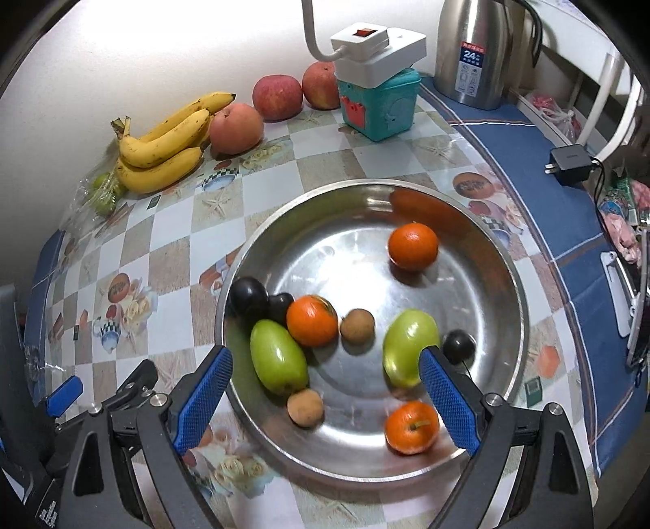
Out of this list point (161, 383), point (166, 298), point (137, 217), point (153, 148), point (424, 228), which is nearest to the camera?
point (424, 228)

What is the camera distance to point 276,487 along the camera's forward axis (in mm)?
147

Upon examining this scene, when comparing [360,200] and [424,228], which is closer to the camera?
[424,228]

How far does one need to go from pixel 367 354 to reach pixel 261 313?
0.281 feet

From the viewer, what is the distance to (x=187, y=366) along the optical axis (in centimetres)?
19.6

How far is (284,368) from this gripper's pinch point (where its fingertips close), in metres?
0.043

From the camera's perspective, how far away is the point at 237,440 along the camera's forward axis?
0.167 metres

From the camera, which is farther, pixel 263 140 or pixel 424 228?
pixel 263 140

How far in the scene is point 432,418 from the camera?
0.131 meters

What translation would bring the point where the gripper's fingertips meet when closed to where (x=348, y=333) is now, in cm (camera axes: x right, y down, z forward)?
(1.6, 0.1, 4.0)

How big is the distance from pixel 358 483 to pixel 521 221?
0.277m

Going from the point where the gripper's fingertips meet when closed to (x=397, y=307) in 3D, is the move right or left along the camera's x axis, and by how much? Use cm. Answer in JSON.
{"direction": "right", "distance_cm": 5.8}

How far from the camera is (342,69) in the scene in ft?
0.579

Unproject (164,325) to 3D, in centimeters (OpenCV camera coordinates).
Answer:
(-16.2, 4.7, 21.4)

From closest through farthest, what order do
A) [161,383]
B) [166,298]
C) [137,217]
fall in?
[161,383] < [166,298] < [137,217]

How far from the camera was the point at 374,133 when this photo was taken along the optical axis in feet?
0.821

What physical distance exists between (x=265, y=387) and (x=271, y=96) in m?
0.344

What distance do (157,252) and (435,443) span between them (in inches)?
13.09

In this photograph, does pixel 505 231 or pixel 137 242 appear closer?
pixel 505 231

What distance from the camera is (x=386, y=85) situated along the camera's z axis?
18.6cm

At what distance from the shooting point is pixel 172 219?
26.0cm

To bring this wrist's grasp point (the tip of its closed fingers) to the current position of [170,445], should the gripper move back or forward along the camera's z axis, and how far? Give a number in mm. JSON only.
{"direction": "back", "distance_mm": 81}

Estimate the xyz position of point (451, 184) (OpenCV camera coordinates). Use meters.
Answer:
(0.135, -0.100, 0.224)

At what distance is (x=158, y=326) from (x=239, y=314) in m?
0.119

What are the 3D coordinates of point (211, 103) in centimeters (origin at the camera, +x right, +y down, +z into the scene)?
(-16.0, -24.9, 26.1)

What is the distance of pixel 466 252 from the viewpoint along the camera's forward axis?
7.26 inches

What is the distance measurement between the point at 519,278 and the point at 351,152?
0.713 ft
